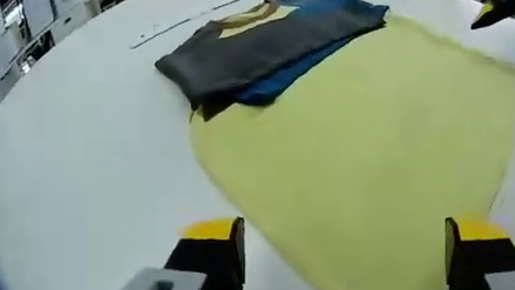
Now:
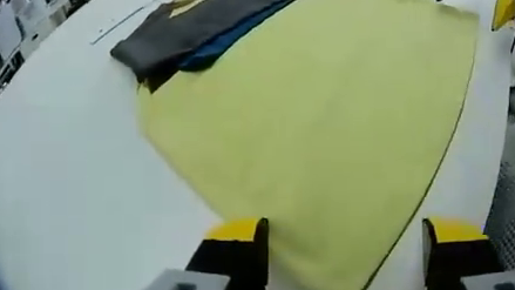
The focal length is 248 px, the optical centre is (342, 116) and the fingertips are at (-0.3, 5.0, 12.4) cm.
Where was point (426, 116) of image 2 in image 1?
[475, 174]
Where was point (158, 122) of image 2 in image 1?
[214, 153]
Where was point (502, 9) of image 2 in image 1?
out of view
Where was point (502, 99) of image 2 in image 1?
out of view
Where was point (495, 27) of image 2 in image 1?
out of view
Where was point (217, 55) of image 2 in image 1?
[278, 93]
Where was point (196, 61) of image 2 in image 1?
[256, 97]
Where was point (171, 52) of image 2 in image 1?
[227, 80]
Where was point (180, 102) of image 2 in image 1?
[239, 137]
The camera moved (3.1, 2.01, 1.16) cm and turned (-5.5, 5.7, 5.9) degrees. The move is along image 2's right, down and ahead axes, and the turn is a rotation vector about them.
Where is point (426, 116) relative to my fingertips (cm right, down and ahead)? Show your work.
Match in image 1: (475, 174)
Lens distortion: too large to triangulate
Depth by eye ≈ 18.0 cm
Right of the camera ≈ 6.4 cm
Down from the camera ≈ 0.0 cm
Offset = (right, down, depth) − fingertips = (6.4, 0.0, 18.0) − (-0.3, 5.0, 12.4) = (6.7, -5.0, 5.6) cm
Would closing now pinch that exact spot? no
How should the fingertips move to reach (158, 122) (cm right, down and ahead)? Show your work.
Match in image 1: (214, 153)
Lens distortion: too large to triangulate
Depth by eye ≈ 15.7 cm
Right of the camera ≈ -14.5 cm
Down from the camera ≈ 0.5 cm
Offset = (right, down, depth) − fingertips = (-14.5, 0.5, 15.7) − (-0.3, 5.0, 12.4) = (-14.2, -4.5, 3.3) cm
Would closing now pinch that exact spot? no
